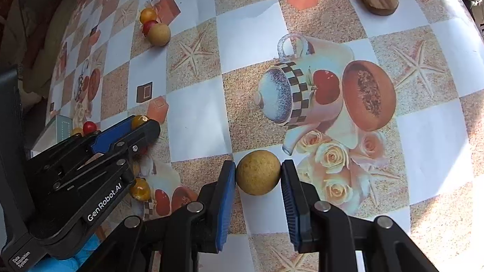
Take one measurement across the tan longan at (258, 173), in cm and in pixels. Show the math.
Actual span ≈ 2.7 cm
Endpoints: (258, 149), (258, 195)
Apparent span = 195 - 149 = 46 px
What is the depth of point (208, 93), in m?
0.18
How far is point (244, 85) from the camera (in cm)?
16.7
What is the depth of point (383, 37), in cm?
14.0
